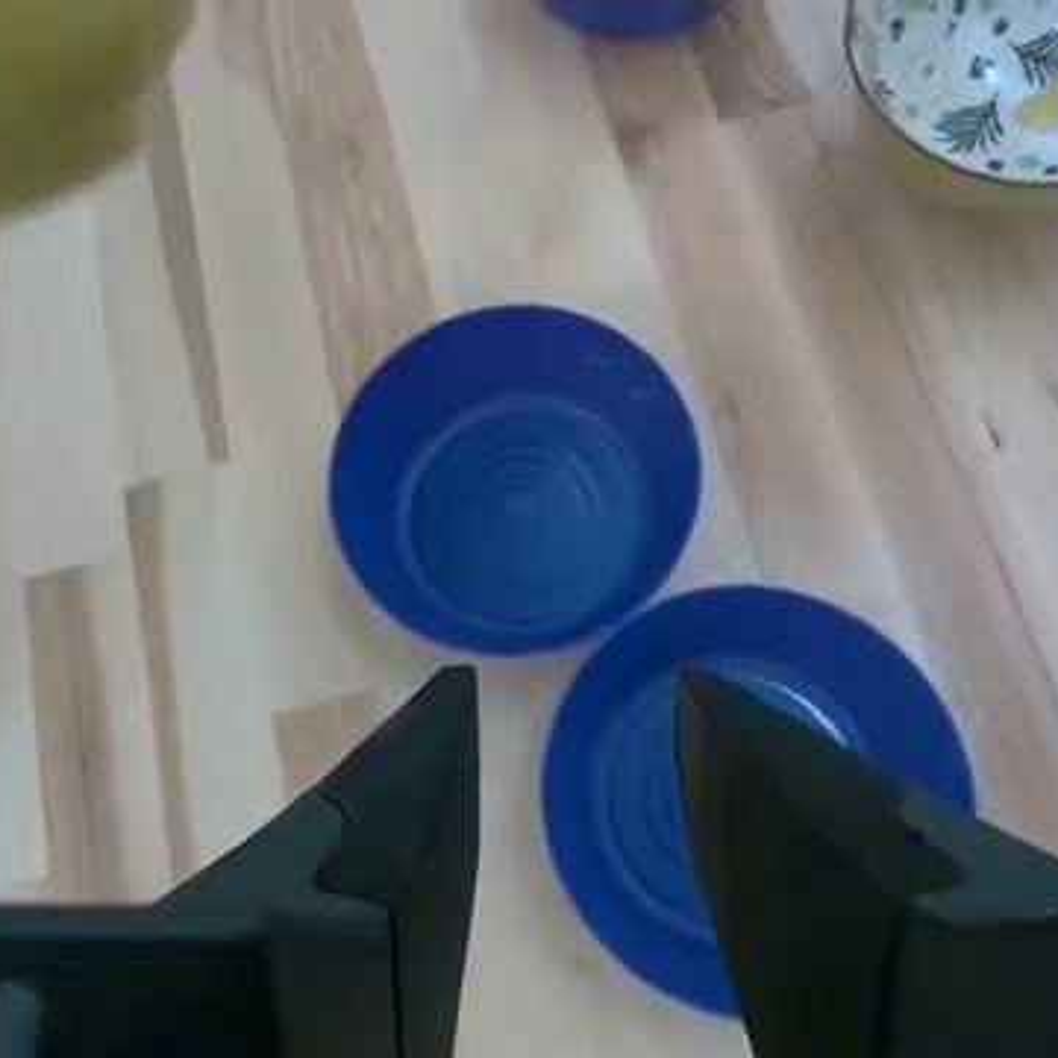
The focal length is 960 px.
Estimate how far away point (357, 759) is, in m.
0.081
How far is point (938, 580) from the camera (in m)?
0.320
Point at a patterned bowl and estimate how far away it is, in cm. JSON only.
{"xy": [1041, 92], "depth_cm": 35.6}
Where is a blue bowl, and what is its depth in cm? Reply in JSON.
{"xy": [518, 439], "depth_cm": 35.0}
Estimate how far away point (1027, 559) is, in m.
0.318
